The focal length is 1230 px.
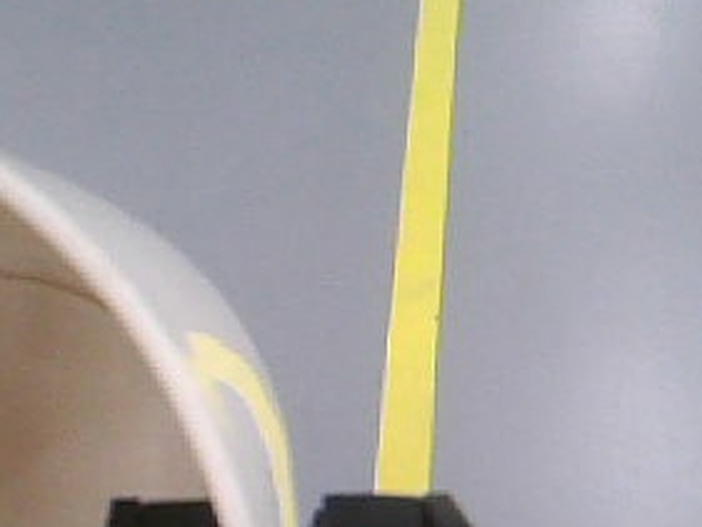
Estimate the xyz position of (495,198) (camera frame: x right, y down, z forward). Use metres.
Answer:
(0.171, -0.077, 1.468)

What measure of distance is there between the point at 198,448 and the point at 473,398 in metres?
1.189

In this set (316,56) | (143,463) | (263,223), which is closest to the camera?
(143,463)

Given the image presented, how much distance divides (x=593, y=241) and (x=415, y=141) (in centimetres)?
25.3

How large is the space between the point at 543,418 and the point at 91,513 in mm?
1100

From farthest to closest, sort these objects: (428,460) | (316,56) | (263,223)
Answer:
1. (316,56)
2. (263,223)
3. (428,460)

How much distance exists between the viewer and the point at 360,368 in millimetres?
1301

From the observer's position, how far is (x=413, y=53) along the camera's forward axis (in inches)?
64.37

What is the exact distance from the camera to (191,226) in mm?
1423

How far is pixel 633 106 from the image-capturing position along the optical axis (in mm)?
1577

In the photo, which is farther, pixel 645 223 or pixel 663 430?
pixel 645 223

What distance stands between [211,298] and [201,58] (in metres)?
1.502

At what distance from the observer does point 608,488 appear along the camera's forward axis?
47.96 inches

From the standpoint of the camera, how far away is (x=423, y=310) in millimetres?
1355

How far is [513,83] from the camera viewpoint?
1600 mm

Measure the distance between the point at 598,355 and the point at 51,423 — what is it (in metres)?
1.163

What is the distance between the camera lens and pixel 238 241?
141.2 cm

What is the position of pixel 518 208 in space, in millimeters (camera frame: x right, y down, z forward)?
(195, -64, 1457)

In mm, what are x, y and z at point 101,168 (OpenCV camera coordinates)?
(-302, -115, 1479)

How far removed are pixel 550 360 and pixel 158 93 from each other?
2.015ft

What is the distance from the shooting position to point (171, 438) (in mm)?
200
